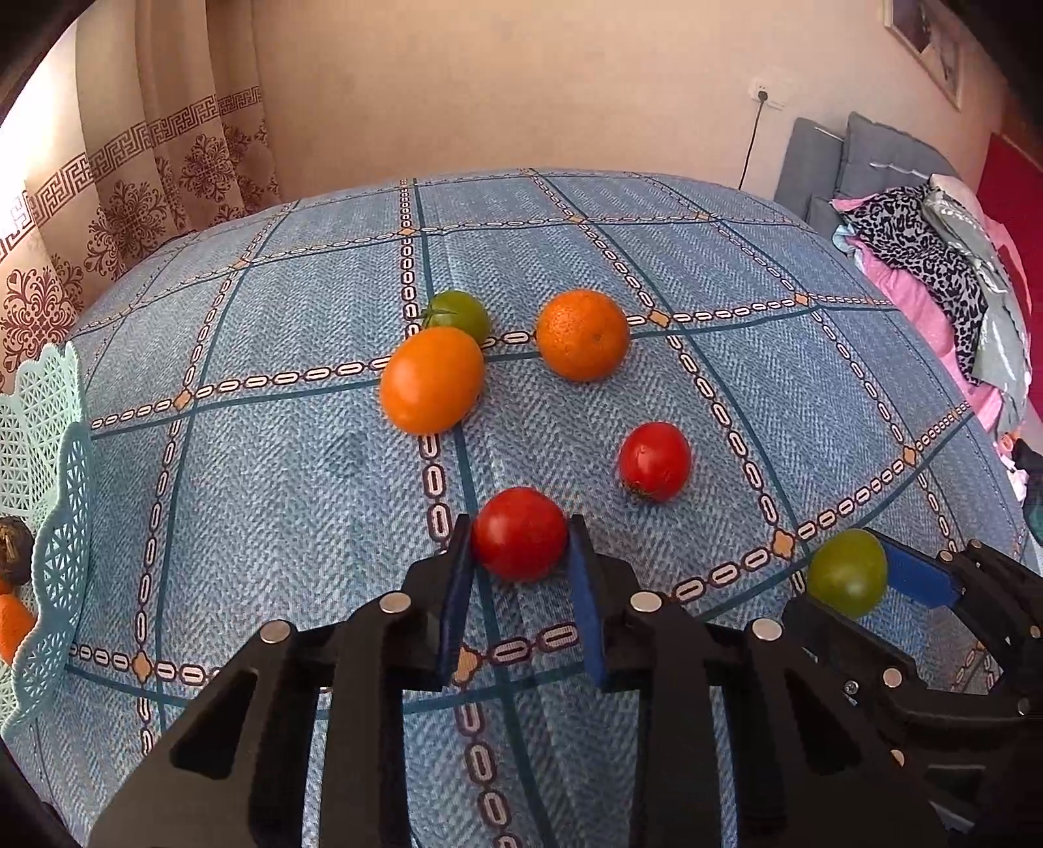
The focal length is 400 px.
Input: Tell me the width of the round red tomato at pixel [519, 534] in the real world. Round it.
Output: Looks like 3 cm.
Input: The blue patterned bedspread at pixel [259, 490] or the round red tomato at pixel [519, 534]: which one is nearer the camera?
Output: The round red tomato is closest.
